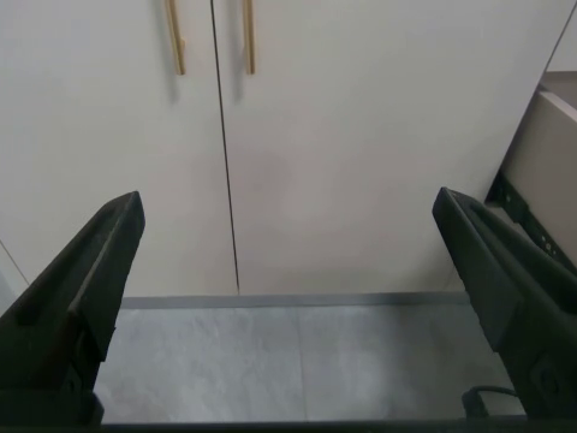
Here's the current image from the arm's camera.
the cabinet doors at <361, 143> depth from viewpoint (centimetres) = 57
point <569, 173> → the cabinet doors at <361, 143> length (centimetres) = 25
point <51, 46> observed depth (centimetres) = 45
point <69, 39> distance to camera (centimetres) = 44
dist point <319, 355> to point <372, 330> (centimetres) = 12
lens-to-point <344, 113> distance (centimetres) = 54
